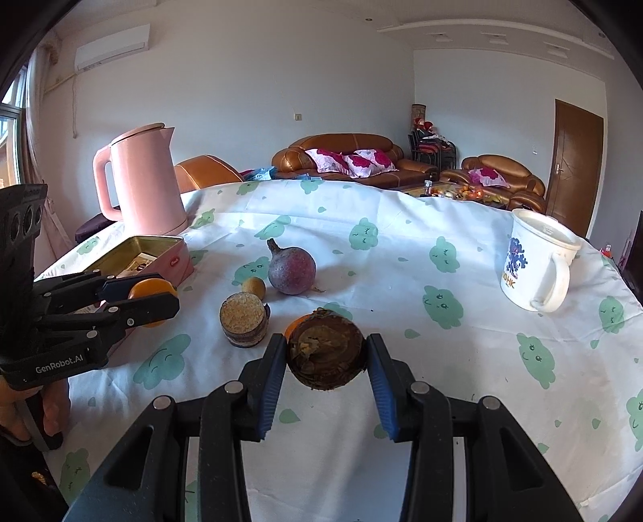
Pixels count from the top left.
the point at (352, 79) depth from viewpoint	104.9 inches
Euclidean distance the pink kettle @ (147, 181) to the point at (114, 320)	14.4 inches
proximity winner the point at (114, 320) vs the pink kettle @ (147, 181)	the point at (114, 320)
